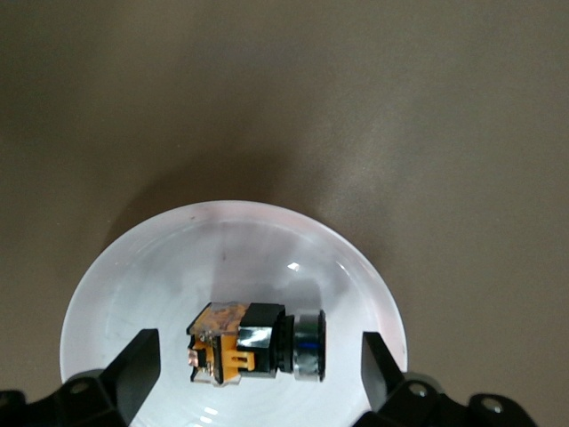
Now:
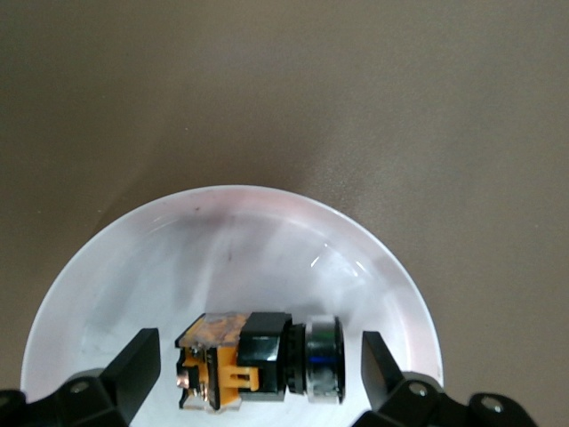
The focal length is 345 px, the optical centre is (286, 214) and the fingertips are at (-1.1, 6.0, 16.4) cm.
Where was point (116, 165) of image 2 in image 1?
[120, 181]
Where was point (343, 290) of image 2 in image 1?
[323, 282]
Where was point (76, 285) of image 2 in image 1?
[96, 286]
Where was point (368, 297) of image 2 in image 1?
[345, 288]
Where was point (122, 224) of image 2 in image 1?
[130, 235]
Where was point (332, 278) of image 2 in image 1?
[313, 272]
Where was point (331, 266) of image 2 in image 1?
[312, 262]
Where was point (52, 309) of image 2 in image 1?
[78, 306]
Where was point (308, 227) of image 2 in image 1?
[291, 230]
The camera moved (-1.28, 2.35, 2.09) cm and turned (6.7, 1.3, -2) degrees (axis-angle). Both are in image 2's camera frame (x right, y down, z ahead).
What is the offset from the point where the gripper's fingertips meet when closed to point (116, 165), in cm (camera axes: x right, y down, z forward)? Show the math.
In image 1: (120, 181)
Lens distortion: small
With the camera's turn undone = (120, 181) rotated by (-6.7, -1.3, 2) degrees = (112, 215)
Shift in y = 215 - 165 = 50 px
Pixels from centre = 215 - 214 = 1 px
Depth = (focal length * move down - pixels from centre * move ahead) / shift = (345 * 2.35 - 1 * 2.09) / 50 = (810.75 - 2.09) / 50 = 808.66 / 50 = 16.2 cm
Right of the camera = (x - centre x) * depth / focal length = (116 - 286) * 16.2 / 345 = -8.0 cm
Down from the camera = (y - centre y) * depth / focal length = (165 - 214) * 16.2 / 345 = -2.3 cm
From the fingertips = (right, down, depth) - fingertips = (-8.0, -2.3, 16.2) - (-1.1, 6.0, 16.4) = (-6.9, -8.3, -0.2) cm
Between the fingers? no
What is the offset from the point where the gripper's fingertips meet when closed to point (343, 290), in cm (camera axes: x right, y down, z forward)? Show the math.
In image 1: (323, 282)
Lens distortion: small
With the camera's turn undone = (323, 282) rotated by (-6.7, -1.3, 2) degrees = (313, 326)
Shift in y = 326 - 290 = 36 px
Pixels from centre = 326 - 214 = 112 px
Depth = (focal length * move down - pixels from centre * move ahead) / shift = (345 * 2.35 - 112 * 2.09) / 36 = (810.75 - 234.08) / 36 = 576.67 / 36 = 16.0 cm
Right of the camera = (x - centre x) * depth / focal length = (343 - 286) * 16.0 / 345 = 2.6 cm
Down from the camera = (y - centre y) * depth / focal length = (290 - 214) * 16.0 / 345 = 3.5 cm
From the fingertips = (right, down, depth) - fingertips = (2.6, 3.5, 16.0) - (-1.1, 6.0, 16.4) = (3.7, -2.5, -0.4) cm
Between the fingers? no
